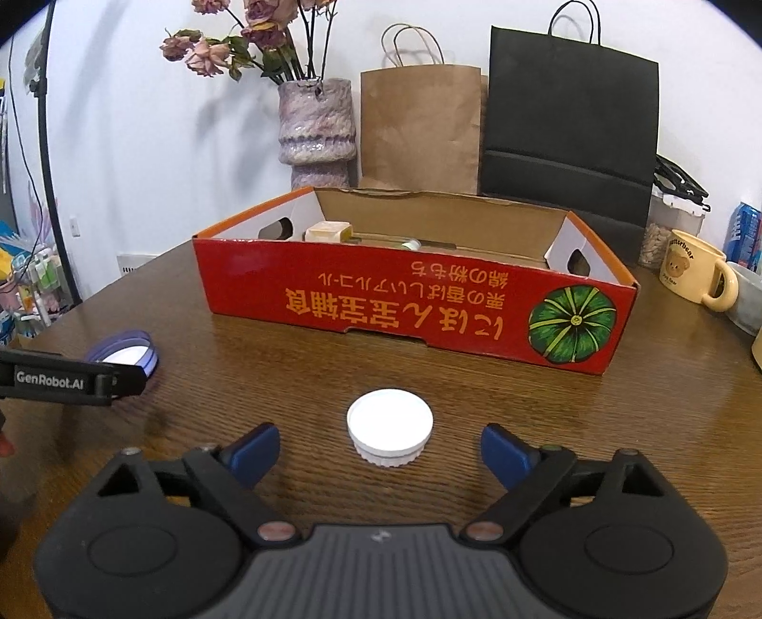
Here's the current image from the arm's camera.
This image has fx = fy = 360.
Left/right direction to push the black bag seen at <572, 128> to the red cardboard box seen at <414, 308>: left.
The photo shows the black bag seen at <572, 128>, relative to the purple vase, on the right.
The depth of the small white ribbed cap seen at <390, 431> relative to the brown paper bag seen at <420, 128>, from the camera's perspective: closer.
For the black bag seen at <572, 128> to get to the small white ribbed cap seen at <390, 431>, it must be dragged across the image to the left.
Compared with the brown paper bag seen at <420, 128>, the black bag seen at <572, 128> sits to the right in the photo.
the depth move for the purple vase to reach the red cardboard box seen at <414, 308>, relative to the camera, is closer
In image terms, the vertical direction the small white ribbed cap seen at <390, 431> must move to reach the brown paper bag seen at <420, 128> is up.
